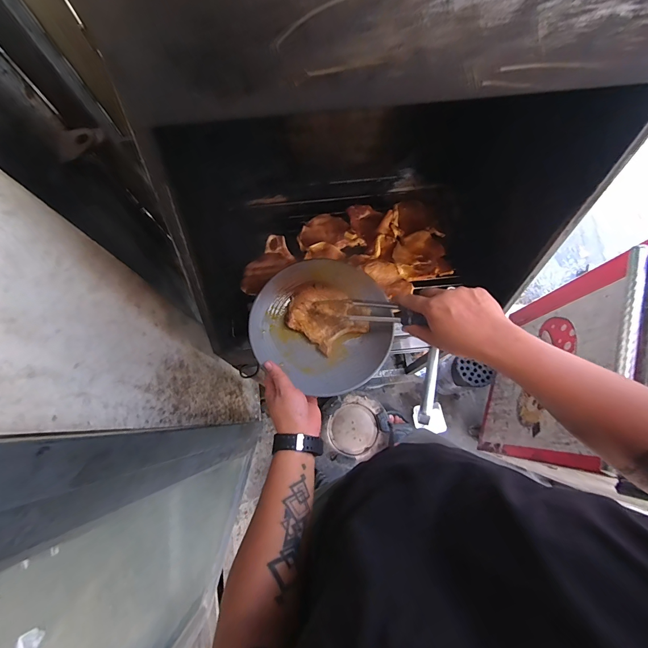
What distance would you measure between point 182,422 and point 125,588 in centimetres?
134.4

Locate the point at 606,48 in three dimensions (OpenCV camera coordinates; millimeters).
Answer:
(190, -185, 219)

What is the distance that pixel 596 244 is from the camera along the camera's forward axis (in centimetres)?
190.4

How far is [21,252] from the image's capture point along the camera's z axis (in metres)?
0.30

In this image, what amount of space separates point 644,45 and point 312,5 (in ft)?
0.74

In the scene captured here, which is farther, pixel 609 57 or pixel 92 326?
pixel 92 326

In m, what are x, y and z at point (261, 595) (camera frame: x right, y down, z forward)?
(-0.067, 0.294, 0.353)

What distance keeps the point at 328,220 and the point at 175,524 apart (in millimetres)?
1280

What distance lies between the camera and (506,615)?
0.19 meters

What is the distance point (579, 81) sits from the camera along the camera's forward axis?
23.6cm

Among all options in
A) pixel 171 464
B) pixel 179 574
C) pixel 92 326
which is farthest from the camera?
pixel 179 574

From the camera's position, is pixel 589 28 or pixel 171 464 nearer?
pixel 589 28

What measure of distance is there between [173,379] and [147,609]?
1412 millimetres

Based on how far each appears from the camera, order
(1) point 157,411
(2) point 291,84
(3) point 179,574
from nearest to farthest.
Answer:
1. (2) point 291,84
2. (1) point 157,411
3. (3) point 179,574

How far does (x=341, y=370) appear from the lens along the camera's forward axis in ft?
1.83

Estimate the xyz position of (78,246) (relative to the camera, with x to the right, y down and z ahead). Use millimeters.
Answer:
(-290, -91, 384)

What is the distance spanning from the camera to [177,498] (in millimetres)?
1274

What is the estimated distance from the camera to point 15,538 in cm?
29.0

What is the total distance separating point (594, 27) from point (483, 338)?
29.0cm

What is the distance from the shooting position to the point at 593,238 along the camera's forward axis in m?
1.91

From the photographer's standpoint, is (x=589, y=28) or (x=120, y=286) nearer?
(x=589, y=28)

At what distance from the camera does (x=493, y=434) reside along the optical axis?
120.3cm

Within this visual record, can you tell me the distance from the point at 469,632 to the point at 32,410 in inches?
14.90
